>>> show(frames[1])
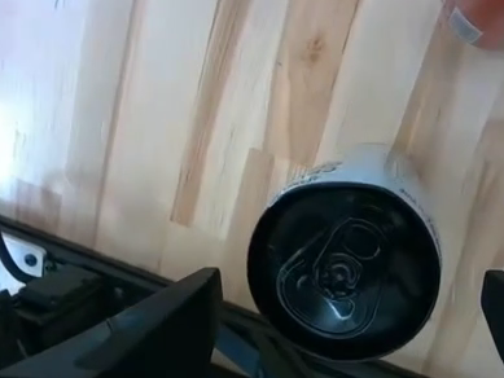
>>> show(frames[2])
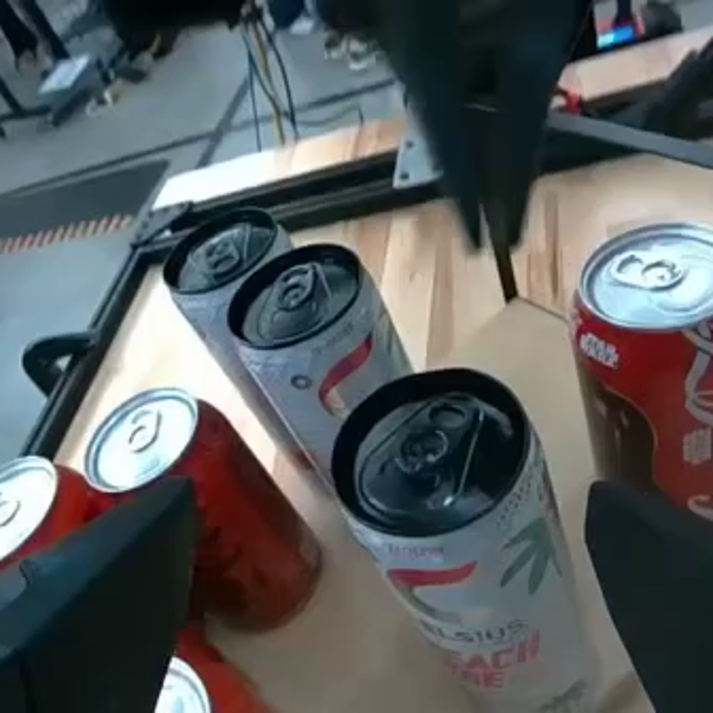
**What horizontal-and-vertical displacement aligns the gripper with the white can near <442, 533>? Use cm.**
right 1.7 cm, down 3.5 cm

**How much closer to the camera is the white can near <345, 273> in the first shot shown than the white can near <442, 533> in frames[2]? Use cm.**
5.0 cm

